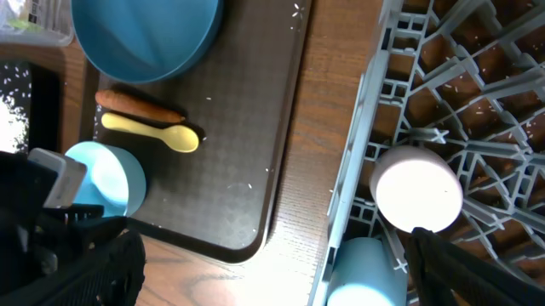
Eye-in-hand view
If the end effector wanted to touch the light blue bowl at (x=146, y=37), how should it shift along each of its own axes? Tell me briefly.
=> You'd move 166 mm left, 57 mm up and 321 mm forward.
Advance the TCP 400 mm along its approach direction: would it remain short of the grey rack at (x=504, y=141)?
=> Nope.
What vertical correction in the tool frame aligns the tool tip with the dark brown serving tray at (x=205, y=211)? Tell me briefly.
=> Move 150 mm down.
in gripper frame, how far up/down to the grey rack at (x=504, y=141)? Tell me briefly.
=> Move 30 mm down.
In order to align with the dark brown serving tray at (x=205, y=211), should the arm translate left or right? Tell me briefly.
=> For the dark brown serving tray at (x=205, y=211), it's left.
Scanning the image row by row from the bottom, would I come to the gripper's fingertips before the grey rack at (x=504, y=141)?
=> Yep.
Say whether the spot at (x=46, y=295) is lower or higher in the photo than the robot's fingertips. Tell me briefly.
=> The spot at (x=46, y=295) is lower in the photo.
